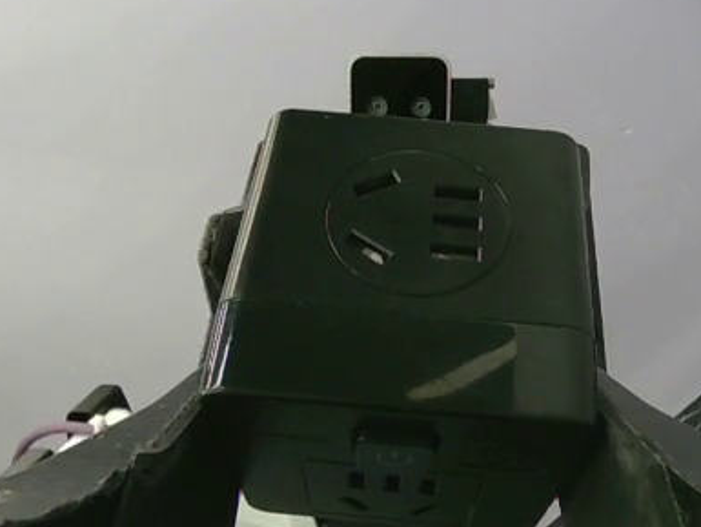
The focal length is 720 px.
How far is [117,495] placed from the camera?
0.263 feet

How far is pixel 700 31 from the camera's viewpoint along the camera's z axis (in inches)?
30.88

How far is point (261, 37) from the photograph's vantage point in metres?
0.755

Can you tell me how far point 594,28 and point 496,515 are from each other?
2.484 feet

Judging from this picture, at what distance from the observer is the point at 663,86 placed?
79.1 centimetres

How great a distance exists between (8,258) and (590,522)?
772mm

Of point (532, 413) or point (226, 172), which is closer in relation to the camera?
point (532, 413)

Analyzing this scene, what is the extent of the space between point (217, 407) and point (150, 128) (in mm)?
699

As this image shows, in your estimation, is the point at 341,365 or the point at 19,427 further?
the point at 19,427

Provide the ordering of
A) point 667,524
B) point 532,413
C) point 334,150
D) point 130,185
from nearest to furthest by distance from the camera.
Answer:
point 667,524 < point 532,413 < point 334,150 < point 130,185

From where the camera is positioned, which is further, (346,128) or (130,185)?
(130,185)

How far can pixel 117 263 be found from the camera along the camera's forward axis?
2.558ft

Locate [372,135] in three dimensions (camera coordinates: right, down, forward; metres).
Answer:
(0.004, -0.023, 0.130)

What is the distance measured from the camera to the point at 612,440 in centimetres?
9.8

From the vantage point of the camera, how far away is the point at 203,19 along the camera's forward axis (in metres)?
0.748

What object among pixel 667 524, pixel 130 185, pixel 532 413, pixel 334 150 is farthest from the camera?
pixel 130 185

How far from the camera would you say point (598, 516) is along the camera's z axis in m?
0.106

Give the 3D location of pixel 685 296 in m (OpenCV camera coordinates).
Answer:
(0.405, 0.039, 0.831)

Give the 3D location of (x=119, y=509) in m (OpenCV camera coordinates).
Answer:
(-0.025, 0.027, 0.080)

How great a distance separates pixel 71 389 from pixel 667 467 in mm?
801

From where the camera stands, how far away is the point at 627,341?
83.6 cm

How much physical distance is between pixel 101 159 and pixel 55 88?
82mm
